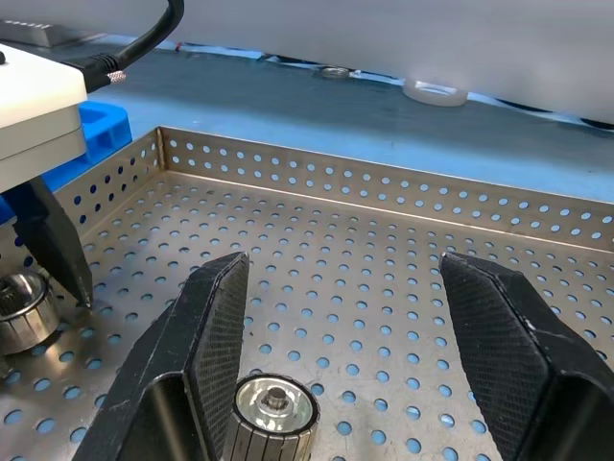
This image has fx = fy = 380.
| sensor-to-surface at [375, 260] distance | 10.0in |
| the surface at [567, 109] to the surface at [371, 154] dist | 13.4in |
| the surface at [417, 274] camera range | 9.7in |
| more remote of the surface at [309, 394] and the surface at [594, 62] | the surface at [594, 62] |
| range to the surface at [567, 109] | 20.8in |
| the surface at [80, 29] observed depth | 24.5in |
